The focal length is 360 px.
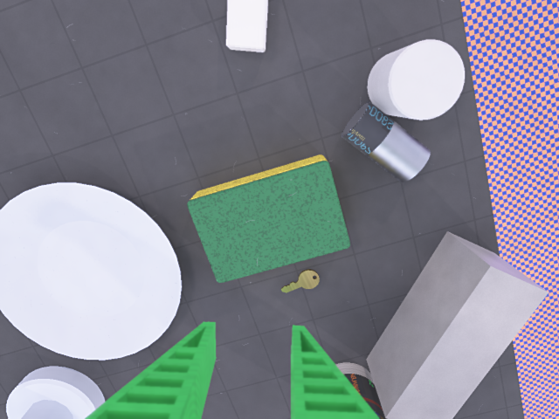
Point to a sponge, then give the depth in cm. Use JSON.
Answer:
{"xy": [270, 219], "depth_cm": 28.5}

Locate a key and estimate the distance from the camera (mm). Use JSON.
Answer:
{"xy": [303, 281], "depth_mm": 335}

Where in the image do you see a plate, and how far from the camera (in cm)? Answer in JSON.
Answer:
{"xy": [86, 271], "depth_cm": 33.1}

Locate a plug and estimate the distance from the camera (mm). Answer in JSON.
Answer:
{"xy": [246, 24], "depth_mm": 255}

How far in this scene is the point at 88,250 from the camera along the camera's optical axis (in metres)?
0.33

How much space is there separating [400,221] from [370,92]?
0.12 m

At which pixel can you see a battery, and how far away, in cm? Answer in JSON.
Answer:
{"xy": [386, 142], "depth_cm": 26.8}

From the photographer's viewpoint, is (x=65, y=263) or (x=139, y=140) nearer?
(x=139, y=140)

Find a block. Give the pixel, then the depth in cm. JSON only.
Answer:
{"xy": [450, 331], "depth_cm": 27.2}

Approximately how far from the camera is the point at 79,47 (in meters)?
0.28

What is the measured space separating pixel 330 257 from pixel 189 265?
0.13 m

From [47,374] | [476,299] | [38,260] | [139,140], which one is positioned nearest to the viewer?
[476,299]

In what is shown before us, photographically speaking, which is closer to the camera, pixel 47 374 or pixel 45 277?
pixel 45 277

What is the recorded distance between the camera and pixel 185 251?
1.080 feet

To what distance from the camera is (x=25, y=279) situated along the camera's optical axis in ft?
1.08

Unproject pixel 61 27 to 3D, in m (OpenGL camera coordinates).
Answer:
(-0.165, 0.138, -0.275)

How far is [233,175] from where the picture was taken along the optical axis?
0.31 metres

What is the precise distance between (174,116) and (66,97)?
86mm

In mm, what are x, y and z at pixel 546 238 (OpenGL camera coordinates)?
(868, -95, -1183)

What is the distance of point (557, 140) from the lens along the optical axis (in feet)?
3.58

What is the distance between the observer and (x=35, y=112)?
0.963 ft

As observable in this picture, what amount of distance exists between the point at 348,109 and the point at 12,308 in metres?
0.34

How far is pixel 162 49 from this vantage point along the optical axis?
0.917 ft
